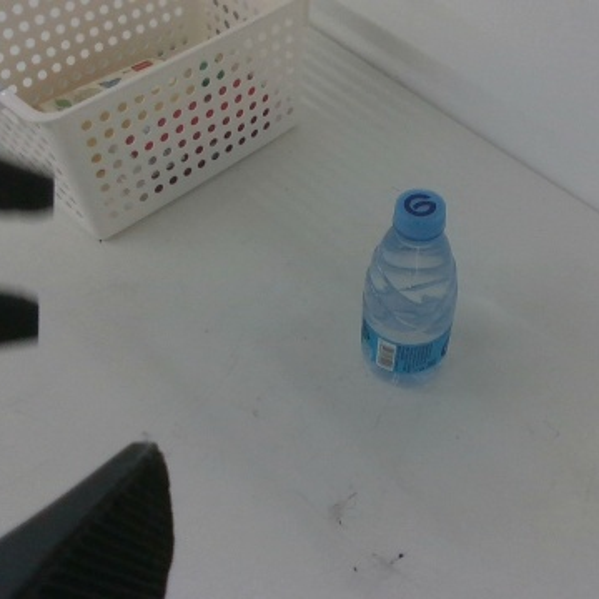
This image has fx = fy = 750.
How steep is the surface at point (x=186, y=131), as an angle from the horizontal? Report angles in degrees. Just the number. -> 86
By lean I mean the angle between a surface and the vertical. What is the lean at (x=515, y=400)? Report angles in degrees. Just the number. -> 90
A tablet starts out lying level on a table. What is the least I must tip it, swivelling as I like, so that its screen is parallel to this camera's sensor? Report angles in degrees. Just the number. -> 37
